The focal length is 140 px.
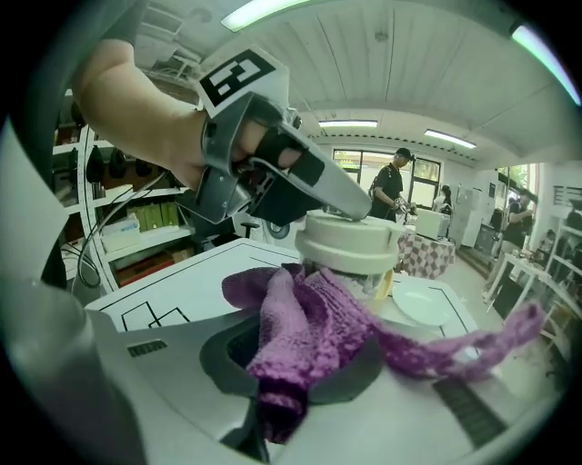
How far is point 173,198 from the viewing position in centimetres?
136.1

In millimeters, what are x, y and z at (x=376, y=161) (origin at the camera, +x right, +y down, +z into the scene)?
(3014, -2643, 4155)

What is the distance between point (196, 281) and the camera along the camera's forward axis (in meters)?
0.310

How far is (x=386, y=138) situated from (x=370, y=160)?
95.5cm

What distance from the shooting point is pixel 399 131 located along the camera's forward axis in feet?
9.231

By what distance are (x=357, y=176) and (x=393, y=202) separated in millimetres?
3695

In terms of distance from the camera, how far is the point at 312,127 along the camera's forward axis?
3.712m

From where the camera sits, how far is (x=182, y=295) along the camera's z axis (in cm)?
25.2

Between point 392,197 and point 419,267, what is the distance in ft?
3.334

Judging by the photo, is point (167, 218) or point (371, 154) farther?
point (371, 154)

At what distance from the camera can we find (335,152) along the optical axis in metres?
4.668

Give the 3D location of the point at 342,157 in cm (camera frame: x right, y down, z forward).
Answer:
(186.9, -291.3, 463.8)

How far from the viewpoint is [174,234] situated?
4.134ft

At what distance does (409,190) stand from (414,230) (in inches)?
158.46

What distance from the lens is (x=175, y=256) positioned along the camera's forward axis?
4.715ft

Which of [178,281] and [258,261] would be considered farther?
[258,261]
